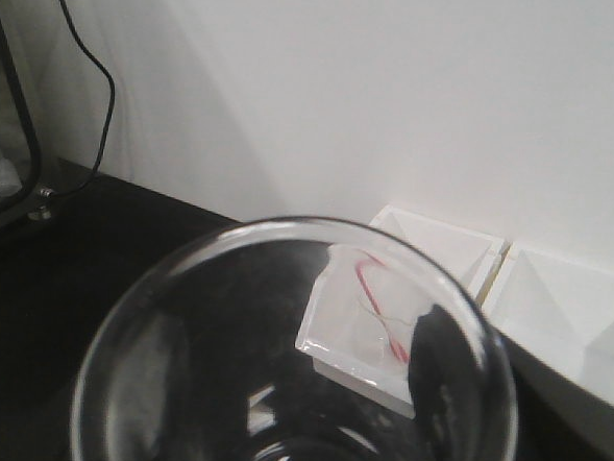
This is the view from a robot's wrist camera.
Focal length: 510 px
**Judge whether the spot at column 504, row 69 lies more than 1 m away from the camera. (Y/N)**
N

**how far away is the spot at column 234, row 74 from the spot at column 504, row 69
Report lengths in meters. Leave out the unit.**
0.361

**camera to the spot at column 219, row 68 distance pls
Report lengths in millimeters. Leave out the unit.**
724

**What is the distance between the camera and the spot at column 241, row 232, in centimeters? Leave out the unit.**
10.5

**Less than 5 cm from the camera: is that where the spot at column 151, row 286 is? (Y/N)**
N

